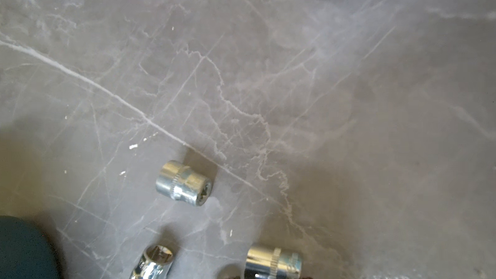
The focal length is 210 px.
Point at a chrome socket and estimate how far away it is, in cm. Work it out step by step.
Pixel: (182, 185)
Edges: (160, 173), (208, 196)
Size in pixels = √((208 - 160)² + (196 - 173)²) = 53 px
Actual size ≈ 2.7 cm
Distance = focal length · actual size / size in pixels = 210 · 2.7 / 53 = 10.7 cm
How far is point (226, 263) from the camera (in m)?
0.12
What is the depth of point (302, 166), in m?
0.11
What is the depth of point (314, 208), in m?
0.11
